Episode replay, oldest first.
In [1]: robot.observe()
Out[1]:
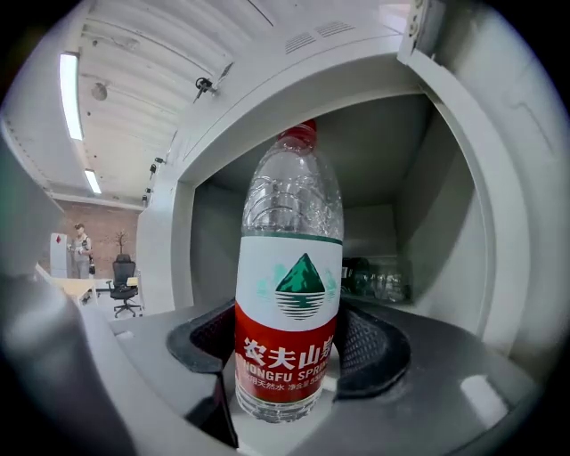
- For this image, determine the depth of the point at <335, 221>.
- 77 mm
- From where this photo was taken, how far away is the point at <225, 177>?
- 200 mm
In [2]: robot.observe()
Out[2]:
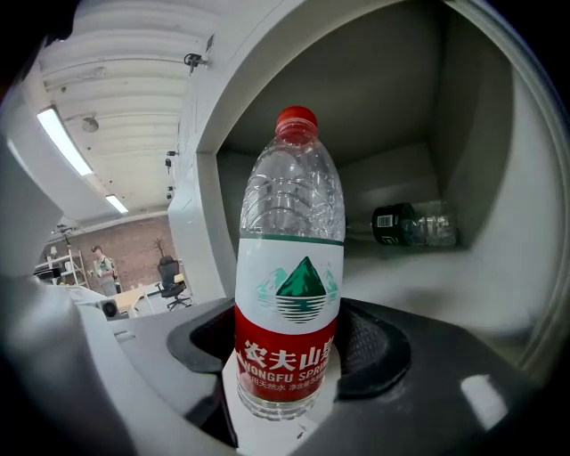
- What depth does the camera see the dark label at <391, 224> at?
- 221 mm
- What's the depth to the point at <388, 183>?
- 302 mm
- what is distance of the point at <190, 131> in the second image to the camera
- 167 mm
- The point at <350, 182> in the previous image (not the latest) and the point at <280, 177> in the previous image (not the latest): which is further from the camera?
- the point at <350, 182> in the previous image (not the latest)
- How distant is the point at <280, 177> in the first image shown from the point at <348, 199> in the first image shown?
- 291 mm
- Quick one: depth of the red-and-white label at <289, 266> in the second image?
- 63 mm
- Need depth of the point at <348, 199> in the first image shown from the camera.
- 315 mm
